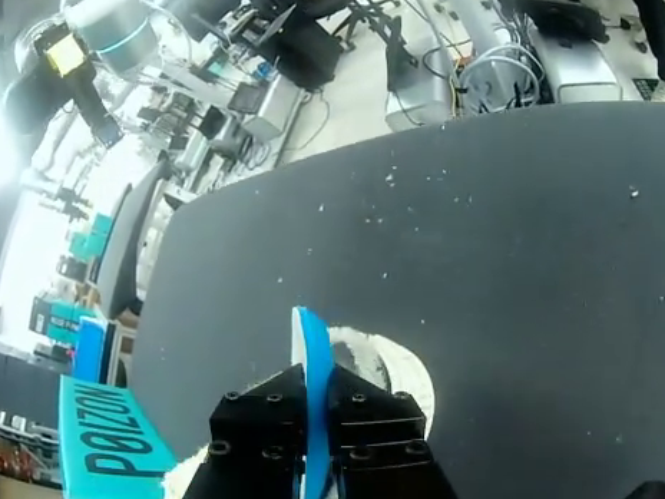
Input: Tell me how far into the scene the insole at (307,344) sits, measured from the camera. Answer in a sentence.
Output: The insole at (307,344) sits 0.117 metres from the camera.
Input: Camera-to-spot at pixel (543,89) range? Answer in a sentence.
Output: The depth of the spot at pixel (543,89) is 0.657 metres.
Input: Which is the closer of the two, the spot at pixel (383,56) or the spot at pixel (500,382)? Answer in a sentence.
Output: Comparing the spot at pixel (383,56) with the spot at pixel (500,382), the nearer to the camera is the spot at pixel (500,382).
Input: Which one is farther, camera-wise: the spot at pixel (423,317) or the spot at pixel (192,306)? Answer in a sentence.
Output: For the spot at pixel (423,317) versus the spot at pixel (192,306), the deeper object is the spot at pixel (192,306).
Input: In three-dimensional space, how far apart are the spot at pixel (423,317) and the insole at (307,344)? Answer in a sentence.
Output: A string stretched from the spot at pixel (423,317) to the insole at (307,344) would measure 0.081 metres.
Input: I wonder if the spot at pixel (327,306) is further away from the camera than the spot at pixel (291,228). (yes/no)
Output: no
